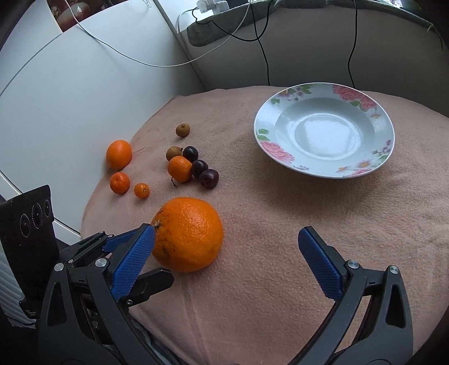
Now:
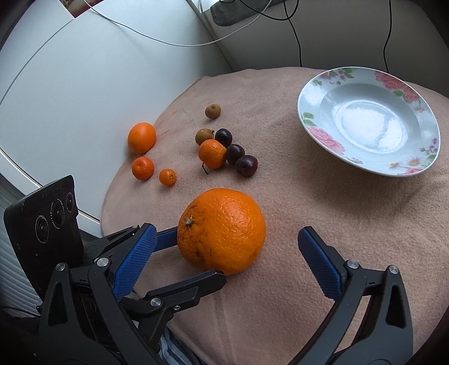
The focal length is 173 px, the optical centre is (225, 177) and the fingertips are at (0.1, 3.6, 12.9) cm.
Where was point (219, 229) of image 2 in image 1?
[180, 228]
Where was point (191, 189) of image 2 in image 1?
[162, 201]
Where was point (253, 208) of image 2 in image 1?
[210, 212]
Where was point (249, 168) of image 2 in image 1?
[210, 180]
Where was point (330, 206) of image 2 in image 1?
[282, 209]
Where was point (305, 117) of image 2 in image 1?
[259, 133]
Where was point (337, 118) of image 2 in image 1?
[292, 131]
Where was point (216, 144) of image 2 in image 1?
[183, 160]
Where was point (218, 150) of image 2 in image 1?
[184, 165]
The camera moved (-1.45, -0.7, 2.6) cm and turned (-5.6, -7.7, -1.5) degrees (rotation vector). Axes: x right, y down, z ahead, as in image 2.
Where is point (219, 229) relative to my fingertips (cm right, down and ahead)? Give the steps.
Match in image 1: (180, 228)
Lens distortion: too large to triangulate
Estimated depth ≈ 10.9 cm
Right of the camera = (x − centre x) × depth ÷ focal length = (219 − 225) × 10.9 ÷ 173 = -0.4 cm
Down from the camera = (y − centre y) × depth ÷ focal length = (229 − 177) × 10.9 ÷ 173 = 3.3 cm
Offset = (right, down, depth) − fingertips = (-0.4, 3.3, 10.9) − (0.1, 3.6, 12.9) = (-0.5, -0.3, -2.0) cm
If I closed now, would that point be between the fingertips? yes
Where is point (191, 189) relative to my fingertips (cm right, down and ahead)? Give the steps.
Match in image 1: (162, 201)
Lens distortion: small
Corrected for the turn = (162, 201) rotated by (5.6, 7.7, 1.5) degrees = (187, 182)
Shift in y = 182 − 189 = -7 px, too small to triangulate
Estimated depth ≈ 21.6 cm
Right of the camera ≈ -4.4 cm
Down from the camera ≈ 1.6 cm
Offset = (right, down, depth) − fingertips = (-4.4, 1.6, 21.6) − (0.1, 3.6, 12.9) = (-4.5, -2.0, 8.7) cm
If I closed now, would that point be between the fingertips? no
